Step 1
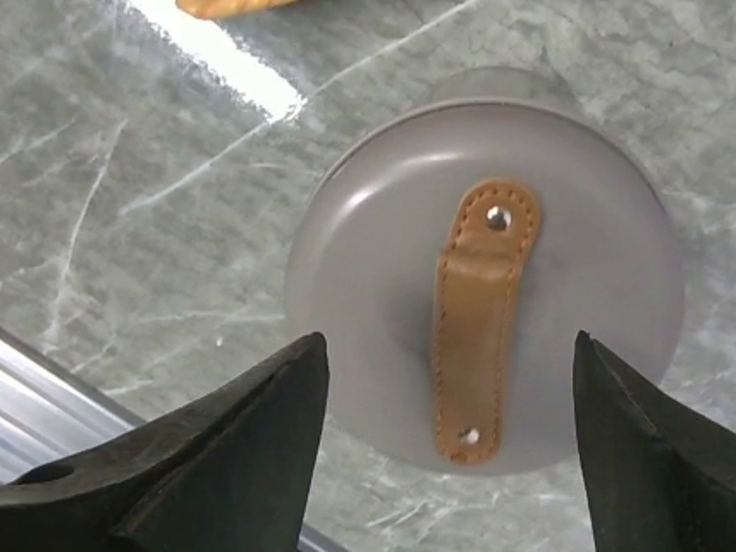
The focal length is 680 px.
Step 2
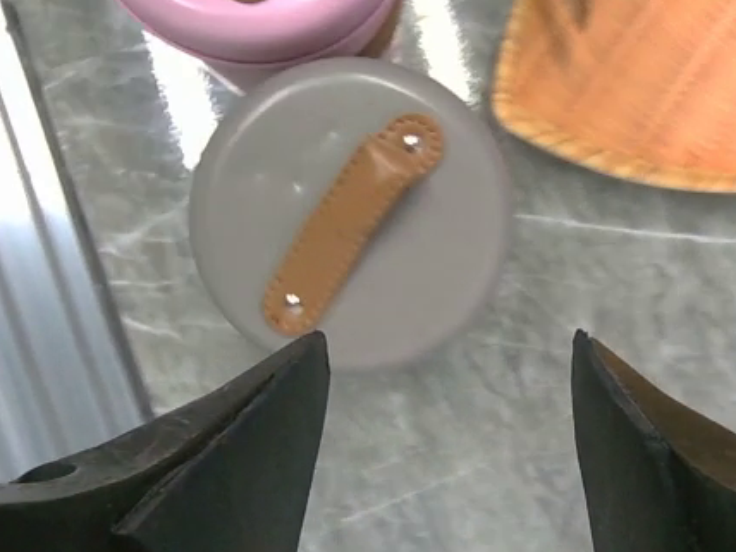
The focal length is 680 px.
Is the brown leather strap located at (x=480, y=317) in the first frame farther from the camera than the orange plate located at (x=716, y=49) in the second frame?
No
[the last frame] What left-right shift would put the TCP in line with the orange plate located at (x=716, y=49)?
Right: 145 millimeters
